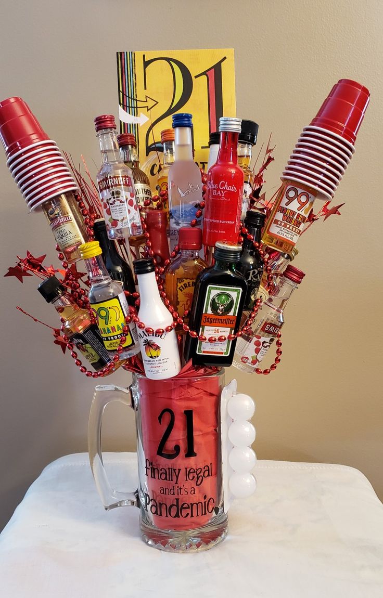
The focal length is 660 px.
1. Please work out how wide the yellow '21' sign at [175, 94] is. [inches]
~5.1 in
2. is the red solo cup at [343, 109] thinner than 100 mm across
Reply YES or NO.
YES
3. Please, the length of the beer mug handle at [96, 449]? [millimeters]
~123 mm
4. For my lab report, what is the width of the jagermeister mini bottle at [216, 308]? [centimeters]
~4.2 cm
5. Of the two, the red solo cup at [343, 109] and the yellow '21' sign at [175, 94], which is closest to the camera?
the red solo cup
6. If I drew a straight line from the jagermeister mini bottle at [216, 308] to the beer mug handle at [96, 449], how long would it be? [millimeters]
~209 mm
